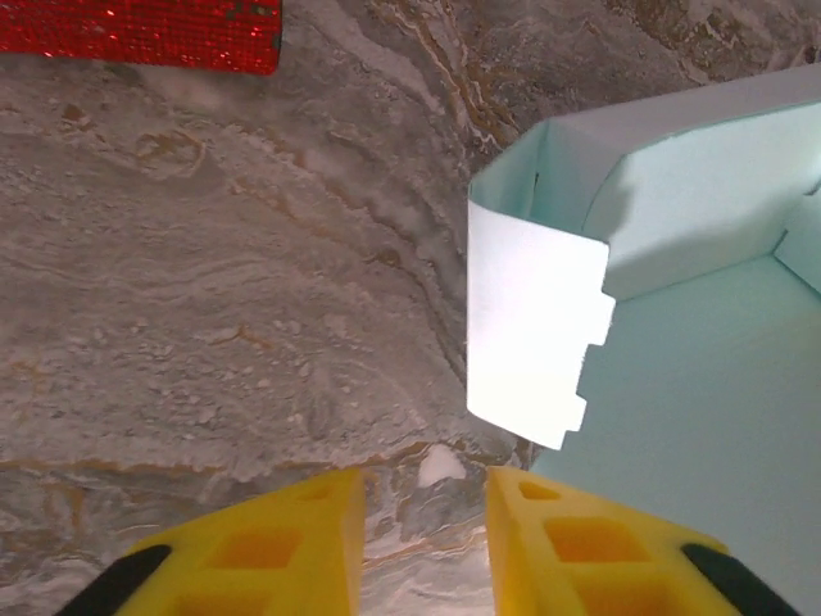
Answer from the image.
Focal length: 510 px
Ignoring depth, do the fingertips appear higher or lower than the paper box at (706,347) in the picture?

Lower

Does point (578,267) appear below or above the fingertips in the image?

Above

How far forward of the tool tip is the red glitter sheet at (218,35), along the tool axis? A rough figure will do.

10cm

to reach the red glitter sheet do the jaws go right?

Nope

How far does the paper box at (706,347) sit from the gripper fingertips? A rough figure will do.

21cm

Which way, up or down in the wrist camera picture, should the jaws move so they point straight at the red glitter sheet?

Up

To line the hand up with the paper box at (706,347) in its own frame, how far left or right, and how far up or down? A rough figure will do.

14cm to the right and 5cm down

